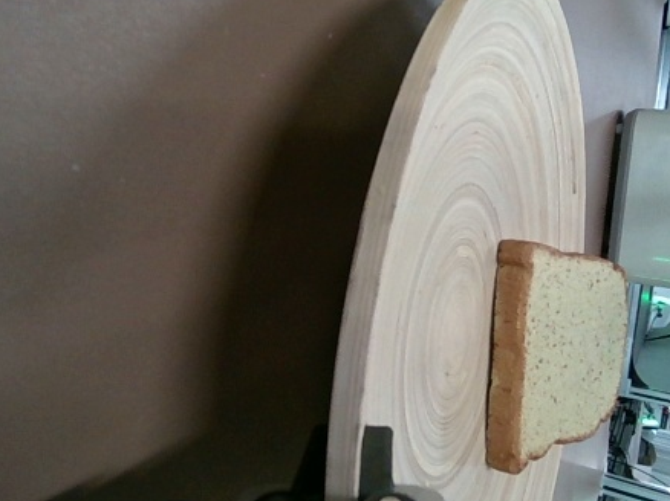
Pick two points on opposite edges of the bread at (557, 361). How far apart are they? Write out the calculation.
True span ≈ 10.7 cm
Edge pixels: (551, 448), (565, 253)
Span in the image = √((565 - 551)² + (448 - 253)²) = 196 px
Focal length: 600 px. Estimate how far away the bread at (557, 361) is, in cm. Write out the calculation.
Distance = focal length × true span / span in the image = 600 × 10.7 / 196 = 32.8 cm
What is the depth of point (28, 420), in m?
0.110
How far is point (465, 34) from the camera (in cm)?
19.8
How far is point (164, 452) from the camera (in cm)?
14.0
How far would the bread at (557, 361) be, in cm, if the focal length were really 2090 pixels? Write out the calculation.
Distance = focal length × true span / span in the image = 2090 × 10.7 / 196 = 114.1 cm
